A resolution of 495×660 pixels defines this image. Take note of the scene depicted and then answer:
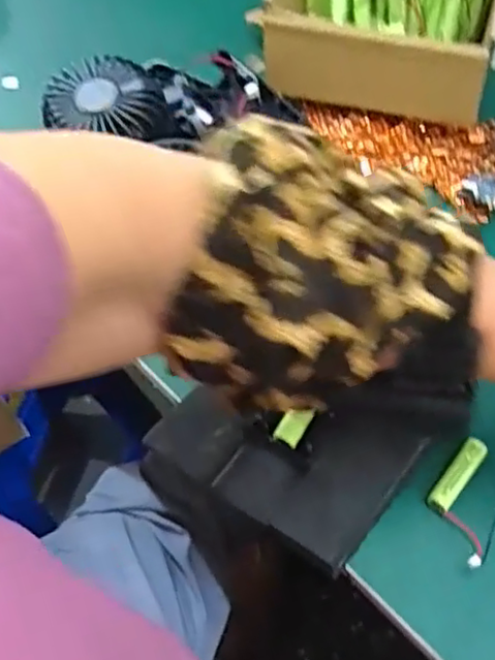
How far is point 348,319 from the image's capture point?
0.805 ft

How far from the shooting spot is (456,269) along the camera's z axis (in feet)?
0.848

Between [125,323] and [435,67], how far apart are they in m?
0.340

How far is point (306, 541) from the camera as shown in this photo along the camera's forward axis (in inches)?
13.28

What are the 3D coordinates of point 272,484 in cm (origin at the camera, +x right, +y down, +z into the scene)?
(1.5, 8.9, 36.2)

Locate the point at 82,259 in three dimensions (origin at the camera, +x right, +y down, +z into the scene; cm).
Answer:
(-5.4, -2.1, 25.1)

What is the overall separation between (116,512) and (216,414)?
11.04 inches

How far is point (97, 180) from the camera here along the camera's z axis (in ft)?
0.824

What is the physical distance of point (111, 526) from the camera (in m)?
0.607

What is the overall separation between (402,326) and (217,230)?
77 mm

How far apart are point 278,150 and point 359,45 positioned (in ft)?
0.901

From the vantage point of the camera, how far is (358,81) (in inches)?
19.88

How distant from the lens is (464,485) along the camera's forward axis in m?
0.368

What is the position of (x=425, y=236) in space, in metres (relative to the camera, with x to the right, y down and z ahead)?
(0.073, -0.037, 0.262)

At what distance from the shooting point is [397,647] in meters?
0.937

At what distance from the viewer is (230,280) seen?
0.799 feet

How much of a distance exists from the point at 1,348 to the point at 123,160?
0.258ft

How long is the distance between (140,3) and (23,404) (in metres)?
0.416
